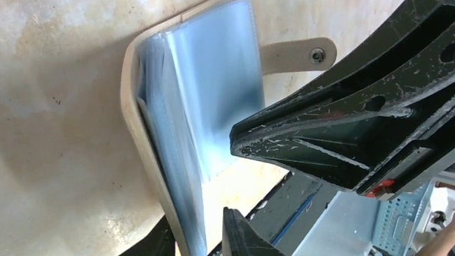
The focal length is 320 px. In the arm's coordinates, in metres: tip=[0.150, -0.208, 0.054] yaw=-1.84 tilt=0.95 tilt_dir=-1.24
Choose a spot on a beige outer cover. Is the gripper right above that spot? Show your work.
Beige outer cover: pixel (284, 56)
Going straight down, the gripper lands at: (142, 189)
Gap right in the image ≈ 0.107 m
Gap up in the image ≈ 0.067 m
Image right, in the arm's axes = (cos(yaw), sin(yaw)) = (cos(-1.84), sin(-1.84)) = (-0.266, -0.964)
Image up, in the arm's axes = (-sin(yaw), cos(yaw)) = (0.964, -0.266)
Move = gap right · image right + gap up · image up = 0.107 · (-0.266, -0.964) + 0.067 · (0.964, -0.266) = (0.036, -0.121) m
Target = tip + move = (0.150, -0.208) + (0.036, -0.121) = (0.186, -0.329) m
Length of the move = √(0.036² + (-0.121)²) = 0.126 m
Lined up (within 0.02 m)? 0.126 ≥ 0.02, so no
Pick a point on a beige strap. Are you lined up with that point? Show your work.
Beige strap: pixel (306, 54)
Going straight down, the gripper lands at: (142, 189)
Gap right in the image ≈ 0.107 m
Gap up in the image ≈ 0.068 m
Image right, in the arm's axes = (cos(yaw), sin(yaw)) = (cos(-1.84), sin(-1.84)) = (-0.266, -0.964)
Image up, in the arm's axes = (-sin(yaw), cos(yaw)) = (0.964, -0.266)
Move = gap right · image right + gap up · image up = 0.107 · (-0.266, -0.964) + 0.068 · (0.964, -0.266) = (0.037, -0.121) m
Target = tip + move = (0.150, -0.208) + (0.037, -0.121) = (0.187, -0.329) m
Length of the move = √(0.037² + (-0.121)²) = 0.127 m
Lined up (within 0.02 m)? 0.127 ≥ 0.02, so no
